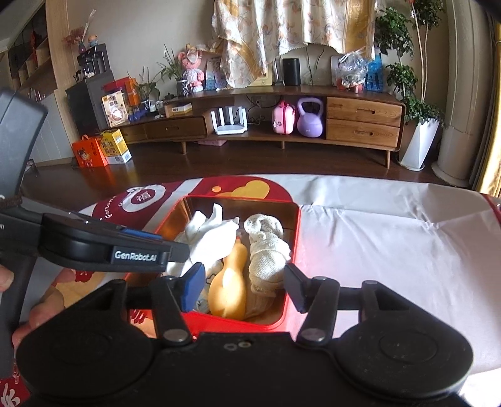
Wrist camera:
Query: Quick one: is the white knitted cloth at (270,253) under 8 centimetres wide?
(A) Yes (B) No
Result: (A) Yes
